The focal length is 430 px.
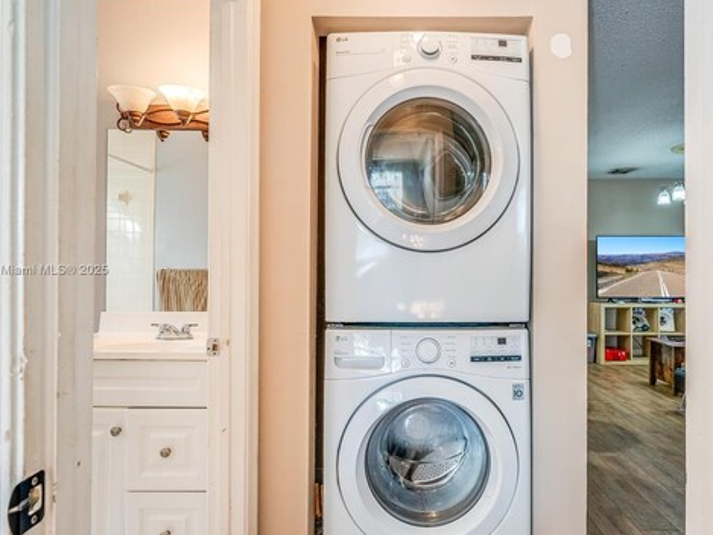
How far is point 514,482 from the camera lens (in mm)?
1304

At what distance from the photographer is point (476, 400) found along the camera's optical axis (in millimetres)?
1311

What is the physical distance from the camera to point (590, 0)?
1.64m

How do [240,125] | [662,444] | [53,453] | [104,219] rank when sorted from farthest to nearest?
[662,444]
[104,219]
[240,125]
[53,453]

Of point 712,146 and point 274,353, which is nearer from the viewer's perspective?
point 712,146

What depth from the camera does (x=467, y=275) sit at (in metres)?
1.35

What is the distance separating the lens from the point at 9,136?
1.65 ft

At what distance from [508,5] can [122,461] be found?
200 centimetres

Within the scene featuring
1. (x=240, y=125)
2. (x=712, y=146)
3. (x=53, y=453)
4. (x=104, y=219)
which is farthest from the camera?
(x=104, y=219)

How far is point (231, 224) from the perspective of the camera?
132cm

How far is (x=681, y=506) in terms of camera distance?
1.93m

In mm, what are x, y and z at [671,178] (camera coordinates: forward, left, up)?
(5062, -3996, 1127)

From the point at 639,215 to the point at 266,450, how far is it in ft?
18.3

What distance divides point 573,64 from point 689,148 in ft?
3.46

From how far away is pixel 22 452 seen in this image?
1.69 feet

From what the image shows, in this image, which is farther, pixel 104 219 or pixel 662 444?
pixel 662 444

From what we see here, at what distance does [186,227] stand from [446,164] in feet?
4.15

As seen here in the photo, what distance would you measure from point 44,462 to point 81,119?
43cm

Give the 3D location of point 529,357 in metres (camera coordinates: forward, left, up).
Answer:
(1.37, -0.58, -0.30)

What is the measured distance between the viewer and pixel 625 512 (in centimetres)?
190

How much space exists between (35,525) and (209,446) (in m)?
0.85

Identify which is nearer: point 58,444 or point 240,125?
point 58,444

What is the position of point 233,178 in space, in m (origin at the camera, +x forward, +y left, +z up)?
(1.32, 0.36, 0.26)
